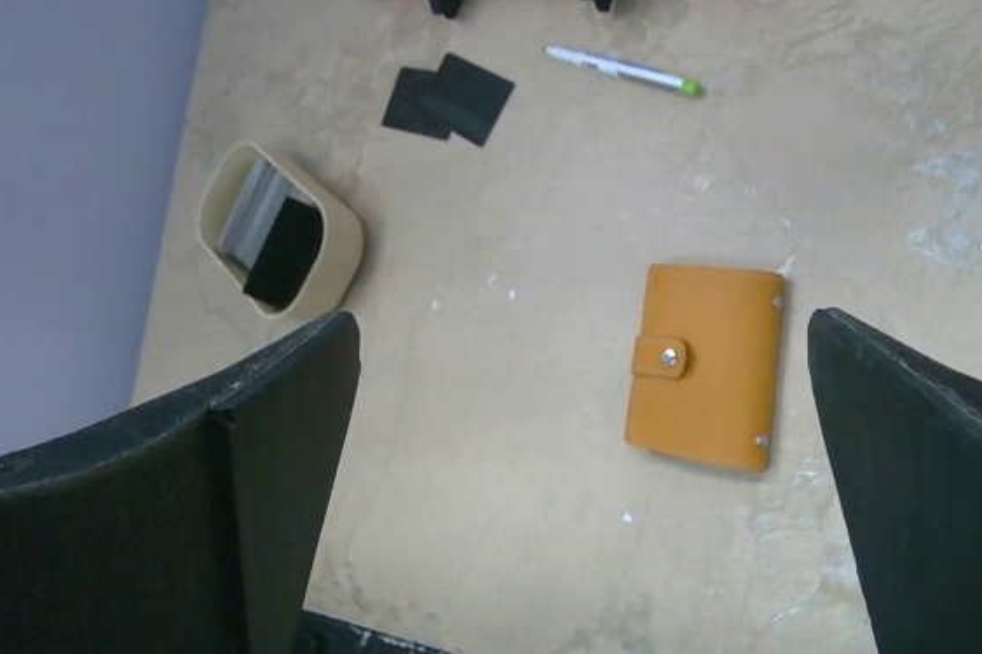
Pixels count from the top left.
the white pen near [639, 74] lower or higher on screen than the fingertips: higher
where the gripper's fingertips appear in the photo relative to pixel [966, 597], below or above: above
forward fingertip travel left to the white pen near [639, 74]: 0.307 meters
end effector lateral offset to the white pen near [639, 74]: 0.033 meters to the right
